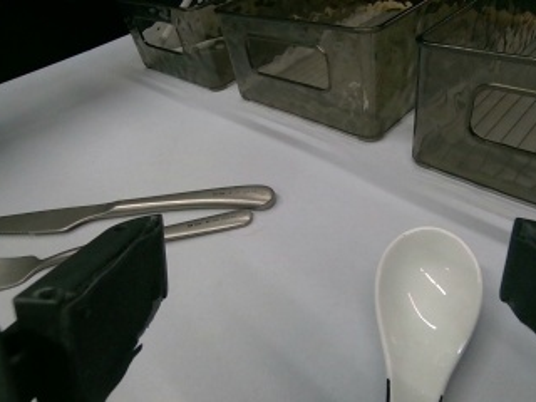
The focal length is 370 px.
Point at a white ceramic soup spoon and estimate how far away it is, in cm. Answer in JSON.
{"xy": [427, 293], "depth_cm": 15.0}
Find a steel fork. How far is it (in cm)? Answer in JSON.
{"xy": [42, 258], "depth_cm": 22.2}
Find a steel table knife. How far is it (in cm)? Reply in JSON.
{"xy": [118, 208], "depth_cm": 23.8}
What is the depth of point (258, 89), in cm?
30.6
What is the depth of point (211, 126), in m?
0.306
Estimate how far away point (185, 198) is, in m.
0.232
